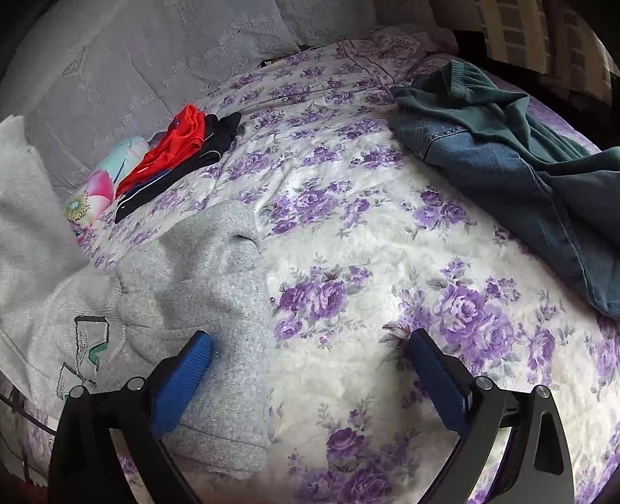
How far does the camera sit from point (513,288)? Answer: roughly 10.0 cm
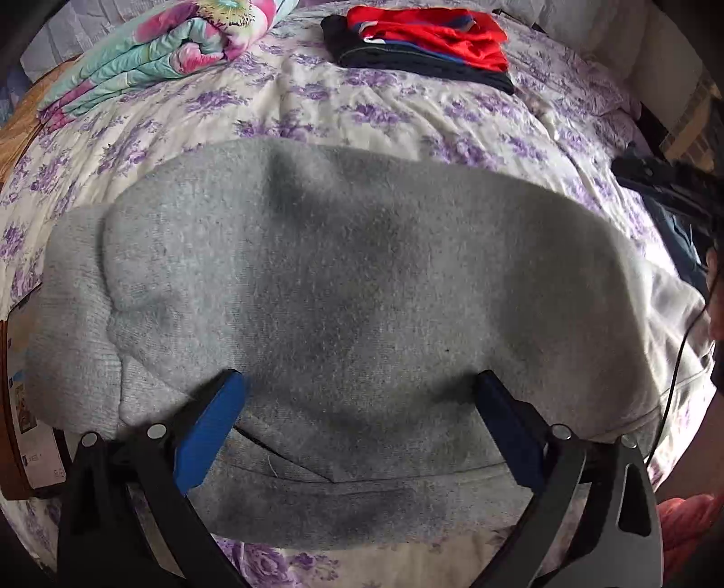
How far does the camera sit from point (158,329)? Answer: roughly 8.1 cm
